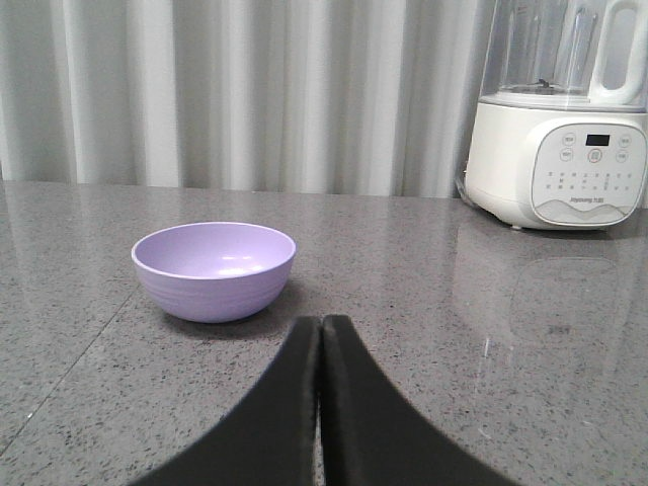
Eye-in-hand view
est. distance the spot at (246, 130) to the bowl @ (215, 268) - 16.4 in.
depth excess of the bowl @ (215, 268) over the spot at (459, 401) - 5.6 in.
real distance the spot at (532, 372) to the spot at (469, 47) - 22.9 in.
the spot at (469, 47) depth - 31.4 in.
